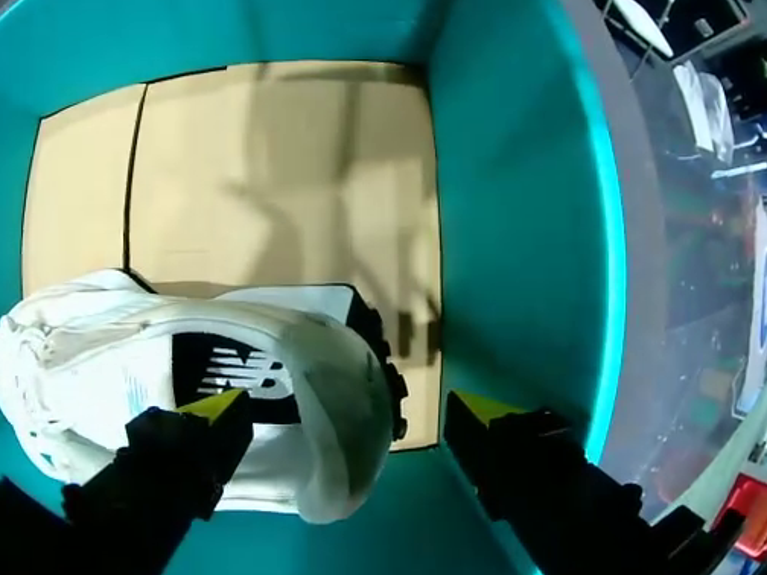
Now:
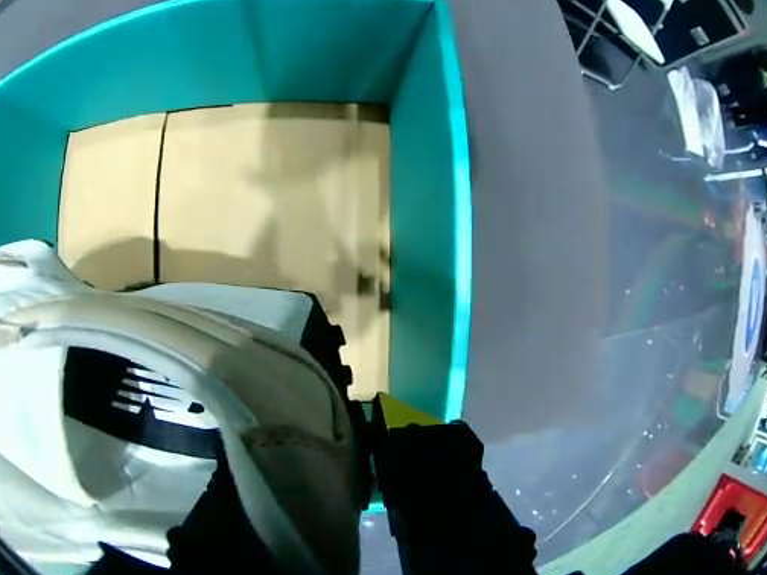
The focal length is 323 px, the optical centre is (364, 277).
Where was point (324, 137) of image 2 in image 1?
[343, 107]
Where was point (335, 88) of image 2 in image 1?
[356, 41]
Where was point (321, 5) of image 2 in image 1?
out of view
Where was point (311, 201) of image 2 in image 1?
[330, 190]
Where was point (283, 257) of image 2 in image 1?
[295, 268]
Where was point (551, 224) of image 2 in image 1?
hidden
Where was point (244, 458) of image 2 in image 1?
on the gripper
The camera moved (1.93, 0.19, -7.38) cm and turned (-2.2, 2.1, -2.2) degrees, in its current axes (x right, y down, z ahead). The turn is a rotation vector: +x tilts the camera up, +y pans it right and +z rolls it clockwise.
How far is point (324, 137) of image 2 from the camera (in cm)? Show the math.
Same point in image 1: (343, 107)
Lens distortion: too large to triangulate
Depth ≈ 26.5 cm
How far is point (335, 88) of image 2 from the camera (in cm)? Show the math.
Same point in image 1: (356, 41)
Lens distortion: too large to triangulate
Depth ≈ 23.9 cm
